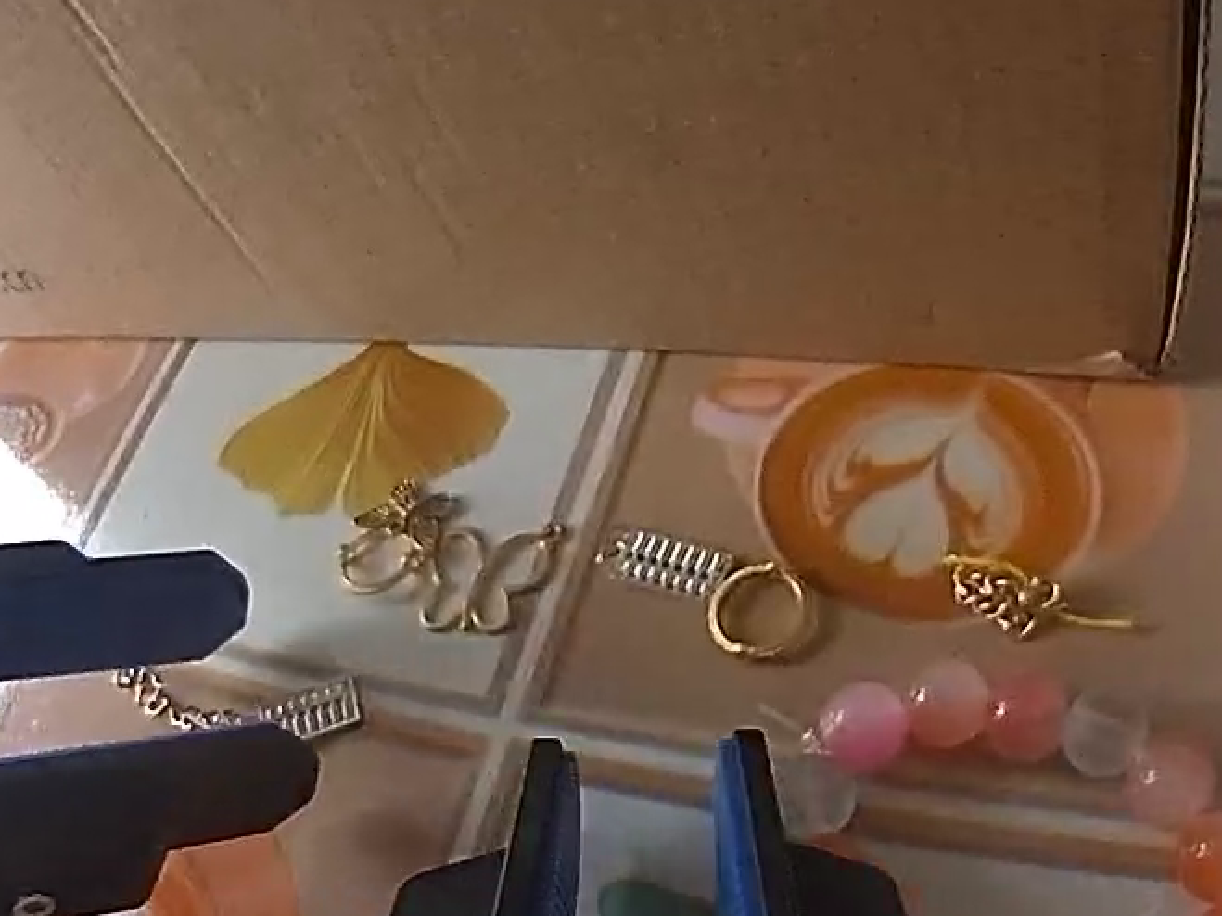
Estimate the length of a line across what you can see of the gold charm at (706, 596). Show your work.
Real size ≈ 2.9 cm
Edge pixels: (613, 574), (816, 624)
Apparent size = sqrt((816 - 613)^2 + (624 - 574)^2) = 209 px
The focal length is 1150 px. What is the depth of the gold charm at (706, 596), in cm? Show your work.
Depth = focal length * real size / apparent size = 1150 * 2.9 / 209 = 16.0 cm
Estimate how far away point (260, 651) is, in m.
0.166
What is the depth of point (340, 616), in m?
0.165
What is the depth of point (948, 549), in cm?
14.2
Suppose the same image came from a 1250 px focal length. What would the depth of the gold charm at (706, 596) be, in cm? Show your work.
Depth = focal length * real size / apparent size = 1250 * 2.9 / 209 = 17.3 cm
